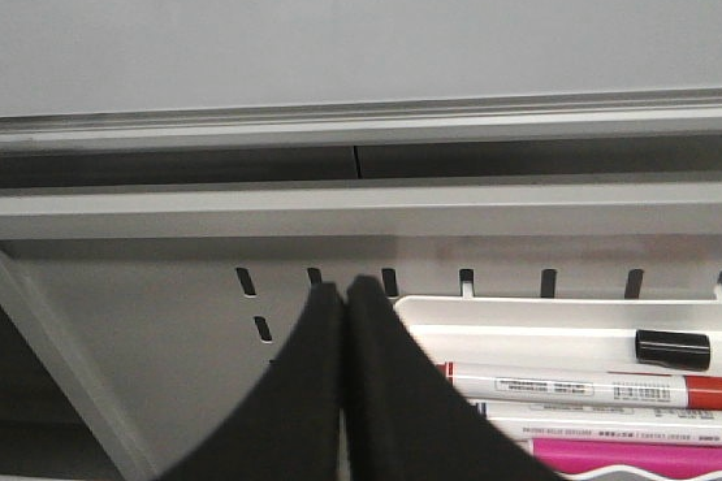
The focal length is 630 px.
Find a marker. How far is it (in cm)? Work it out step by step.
Position in the image: (475, 380)
Endpoints: (597, 403), (599, 372)
Span in pixels = √((599 − 597)² + (403 − 372)²) = 31 px
True span ≈ 1.6 cm
Distance = focal length × true span ÷ span in pixels = 630 × 1.6 ÷ 31 = 32.5 cm
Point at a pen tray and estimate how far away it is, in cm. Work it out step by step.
Position in the image: (587, 334)
Endpoints: (577, 299), (577, 368)
Span in pixels = 368 − 299 = 69 px
True span ≈ 3.7 cm
Distance = focal length × true span ÷ span in pixels = 630 × 3.7 ÷ 69 = 33.8 cm
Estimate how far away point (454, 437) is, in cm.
6.7
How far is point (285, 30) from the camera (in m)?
0.240
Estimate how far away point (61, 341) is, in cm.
38.4
